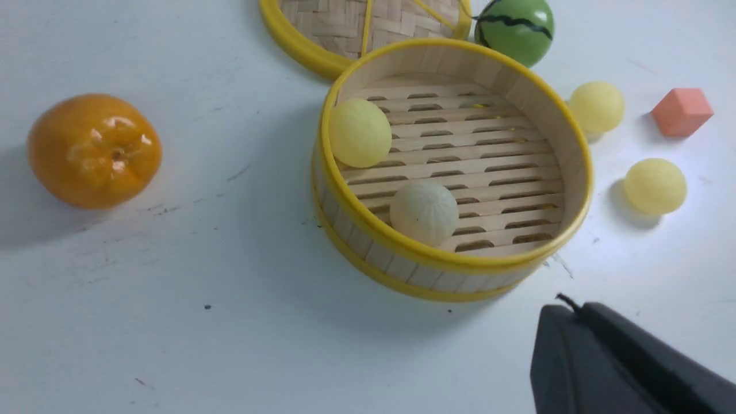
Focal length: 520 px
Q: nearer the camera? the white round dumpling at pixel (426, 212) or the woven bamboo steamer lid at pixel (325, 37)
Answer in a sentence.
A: Between the white round dumpling at pixel (426, 212) and the woven bamboo steamer lid at pixel (325, 37), the one closer to the camera is the white round dumpling.
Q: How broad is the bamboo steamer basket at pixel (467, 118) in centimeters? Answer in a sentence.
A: The bamboo steamer basket at pixel (467, 118) is approximately 20.9 centimeters in width.
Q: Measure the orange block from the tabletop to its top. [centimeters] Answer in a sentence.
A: In this pose, the height of the orange block is 3.7 centimeters.
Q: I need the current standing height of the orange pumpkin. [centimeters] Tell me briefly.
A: The orange pumpkin stands 7.4 centimeters high.
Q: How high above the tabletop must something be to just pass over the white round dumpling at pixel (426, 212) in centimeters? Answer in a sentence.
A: Measured up from the tabletop, the highest point of the white round dumpling at pixel (426, 212) is at 6.2 centimeters.
